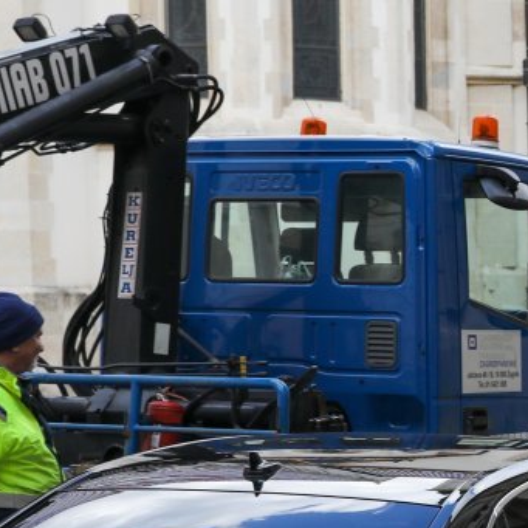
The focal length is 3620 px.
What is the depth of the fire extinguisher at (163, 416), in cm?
1834.8
